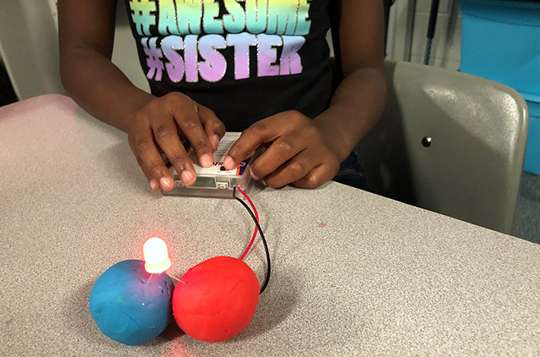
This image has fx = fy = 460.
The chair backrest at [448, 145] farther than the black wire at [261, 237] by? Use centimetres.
approx. 16.0 cm
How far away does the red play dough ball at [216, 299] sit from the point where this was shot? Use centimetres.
approx. 24.2 cm
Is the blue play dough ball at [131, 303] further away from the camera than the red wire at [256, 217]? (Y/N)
N
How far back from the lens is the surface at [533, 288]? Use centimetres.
approx. 27.8 cm
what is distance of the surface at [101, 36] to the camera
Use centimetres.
approx. 52.9 cm
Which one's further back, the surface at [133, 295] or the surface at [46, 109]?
the surface at [46, 109]
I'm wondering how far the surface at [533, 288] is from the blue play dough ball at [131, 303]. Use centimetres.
approx. 23.6 cm
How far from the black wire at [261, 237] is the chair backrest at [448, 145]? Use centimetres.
approx. 26.1 cm
